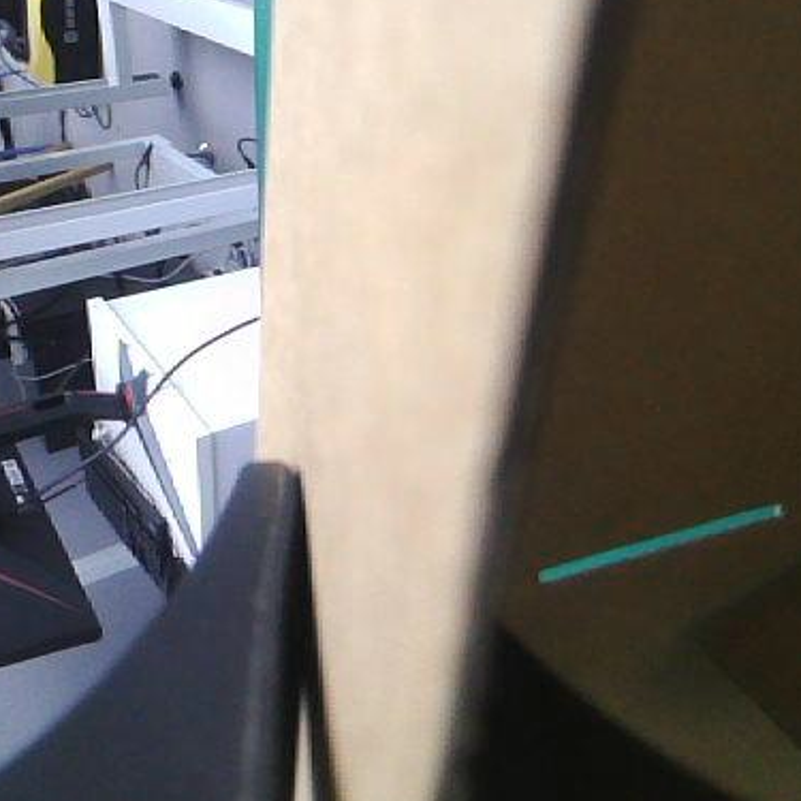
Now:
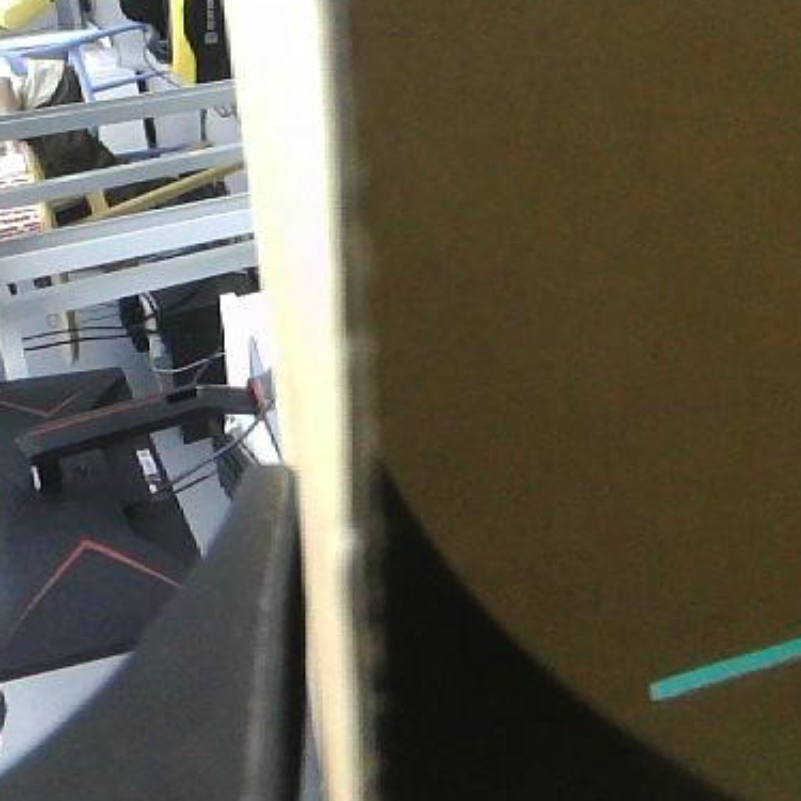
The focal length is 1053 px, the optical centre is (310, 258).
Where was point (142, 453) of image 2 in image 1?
[7, 464]
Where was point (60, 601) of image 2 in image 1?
out of view
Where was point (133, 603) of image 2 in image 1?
[2, 616]
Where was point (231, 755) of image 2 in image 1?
on the gripper
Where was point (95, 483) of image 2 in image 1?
out of view
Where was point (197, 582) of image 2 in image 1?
on the gripper
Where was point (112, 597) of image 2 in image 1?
out of view
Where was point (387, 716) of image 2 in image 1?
on the gripper
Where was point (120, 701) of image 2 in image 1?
on the gripper
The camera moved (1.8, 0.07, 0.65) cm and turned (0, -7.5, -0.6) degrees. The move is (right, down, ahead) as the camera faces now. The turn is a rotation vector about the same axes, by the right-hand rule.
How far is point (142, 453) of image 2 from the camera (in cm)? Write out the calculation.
Same point in image 1: (7, 464)
Lens distortion: small
With the camera's turn undone = (7, 464) rotated by (0, 7.5, 0.6) degrees = (150, 456)
Disparity in x = 150 - 142 = 8 px, too small to triangulate
Depth ≈ 204.7 cm
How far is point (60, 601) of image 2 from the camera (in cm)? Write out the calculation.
Same point in image 1: out of view, so can't triangulate
Depth ≈ 165.7 cm
